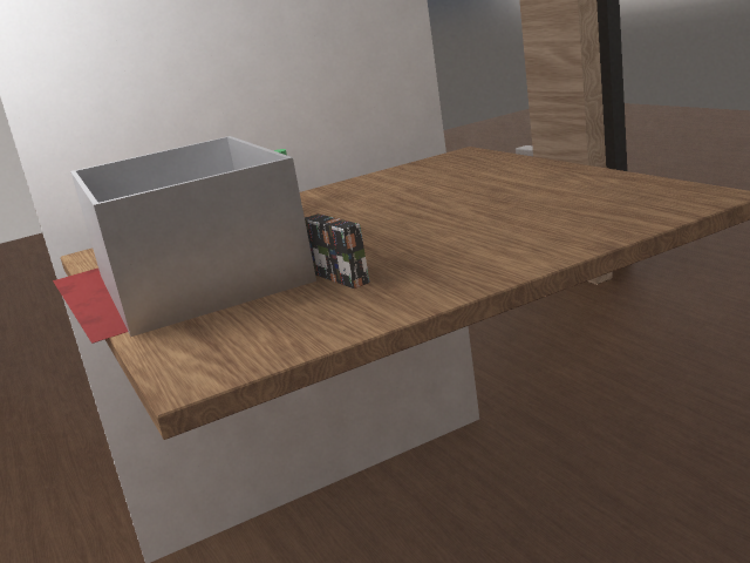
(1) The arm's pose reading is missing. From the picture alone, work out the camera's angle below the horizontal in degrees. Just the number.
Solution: 20
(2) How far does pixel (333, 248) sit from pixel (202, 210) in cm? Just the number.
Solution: 18
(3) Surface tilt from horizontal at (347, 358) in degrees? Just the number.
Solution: 90
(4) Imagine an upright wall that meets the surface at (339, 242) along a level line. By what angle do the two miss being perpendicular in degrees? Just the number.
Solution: 89
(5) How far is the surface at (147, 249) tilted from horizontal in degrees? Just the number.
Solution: 90
